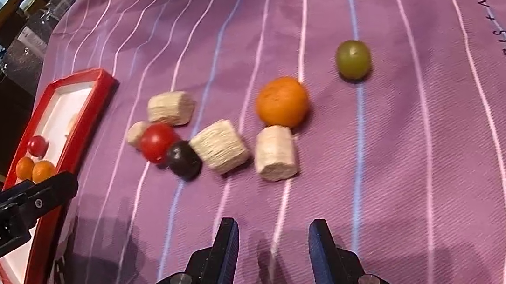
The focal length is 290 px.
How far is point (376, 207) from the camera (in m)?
0.15
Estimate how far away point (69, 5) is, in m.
0.50
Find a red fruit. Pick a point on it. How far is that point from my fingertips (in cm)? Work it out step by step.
Where the fingertips would meet: at (272, 230), depth ~ 12.9 cm
Red fruit: at (159, 136), depth ~ 20.2 cm
Ahead = object depth - fingertip depth = 20.2 - 12.9 = 7.3 cm
Right of the fingertips ~ -8.3 cm
Down from the fingertips ~ -4.8 cm
Straight-line distance = sqrt(ahead**2 + right**2 + down**2) = sqrt(7.3**2 + (-8.3)**2 + (-4.8)**2) = 12.1 cm
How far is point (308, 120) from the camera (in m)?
0.19
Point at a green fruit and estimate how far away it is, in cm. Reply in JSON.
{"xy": [354, 54], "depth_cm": 17.6}
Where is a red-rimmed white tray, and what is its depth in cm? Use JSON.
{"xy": [56, 126], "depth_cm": 34.2}
